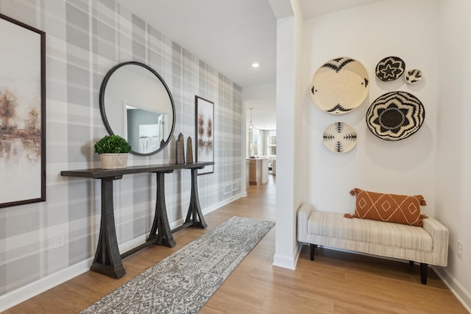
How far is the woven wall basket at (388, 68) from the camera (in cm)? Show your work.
Edges: (375, 68), (405, 68)
Actual span: about 30.6 cm
Span in pixels = 405 - 375 = 30 px
Focal length: about 220 px
Depth = focal length * actual span / span in pixels = 220 * 30.6 / 30 = 224.4 cm
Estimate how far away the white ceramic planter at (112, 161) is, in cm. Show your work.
Edges: (100, 161), (128, 160)
Actual span: about 24.6 cm
Span in pixels = sqrt((128 - 100)^2 + (161 - 160)^2) = 28 px
Depth = focal length * actual span / span in pixels = 220 * 24.6 / 28 = 193.3 cm
